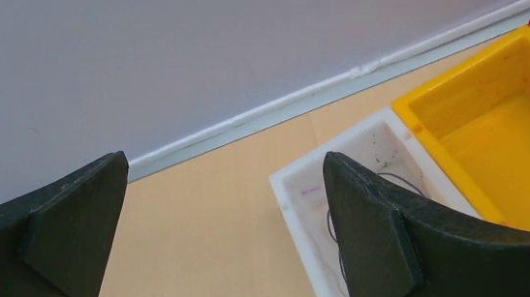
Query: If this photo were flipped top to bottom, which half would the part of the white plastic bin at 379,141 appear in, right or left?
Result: Right
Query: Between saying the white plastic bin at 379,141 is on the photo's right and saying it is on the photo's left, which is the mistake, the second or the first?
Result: The second
